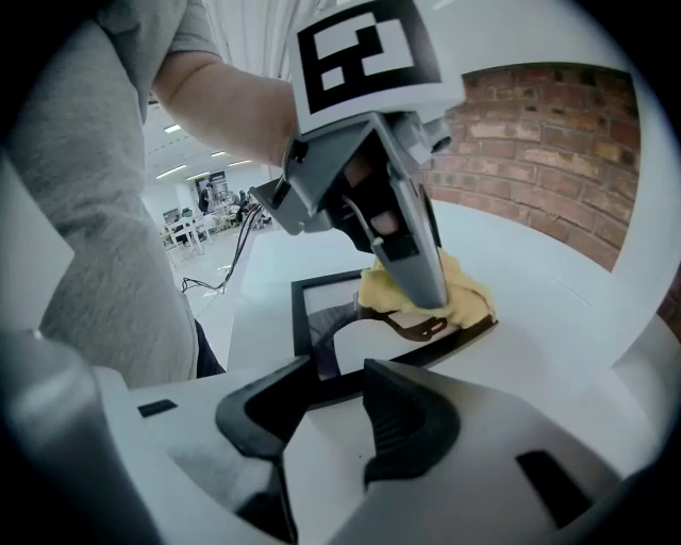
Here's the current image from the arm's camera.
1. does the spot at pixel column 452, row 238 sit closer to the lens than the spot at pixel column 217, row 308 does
Yes
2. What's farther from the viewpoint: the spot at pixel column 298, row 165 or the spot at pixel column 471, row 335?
The spot at pixel column 471, row 335
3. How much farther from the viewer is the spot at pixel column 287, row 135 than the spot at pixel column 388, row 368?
4.2 centimeters
